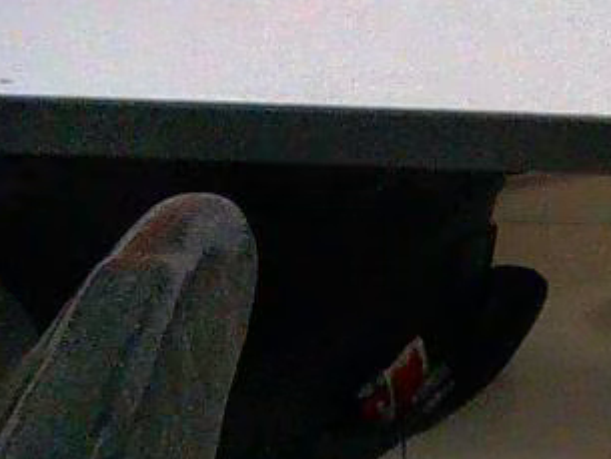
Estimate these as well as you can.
Input: depth from camera for the spot at [69, 65]
[centimetres] Digits only.
Output: 19.0
Input: What's the depth of the spot at [301, 51] in this frame, in centimetres? Digits only.
Output: 19.0
Input: Does the spot at [365, 5] fall at a range of less than 10 cm from the camera?
Output: no
Input: The spot at [197, 415] closer than the spot at [51, 11]?
Output: yes
Input: The spot at [41, 431] is less than 3.9 cm from camera, true?
Output: no
